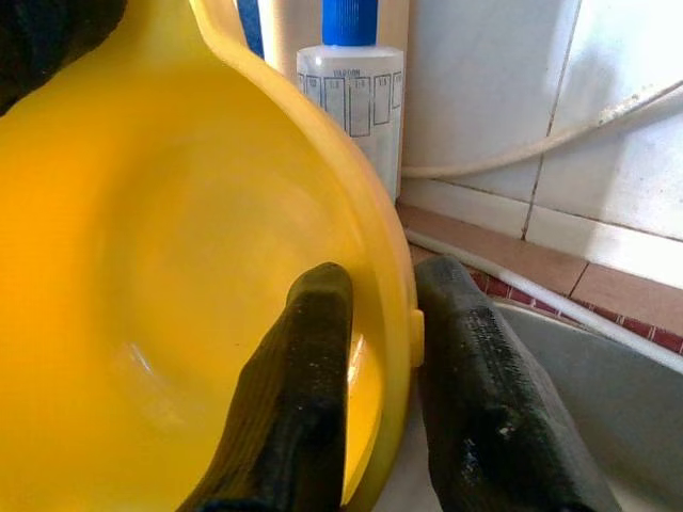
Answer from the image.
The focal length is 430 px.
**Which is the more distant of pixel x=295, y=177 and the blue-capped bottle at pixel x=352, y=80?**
blue-capped bottle at pixel x=352, y=80

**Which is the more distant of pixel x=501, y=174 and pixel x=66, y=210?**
pixel x=501, y=174

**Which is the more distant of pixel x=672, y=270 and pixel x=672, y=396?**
pixel x=672, y=270

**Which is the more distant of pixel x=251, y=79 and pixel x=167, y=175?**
pixel x=167, y=175

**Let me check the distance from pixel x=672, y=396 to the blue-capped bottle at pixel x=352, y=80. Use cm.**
27.4

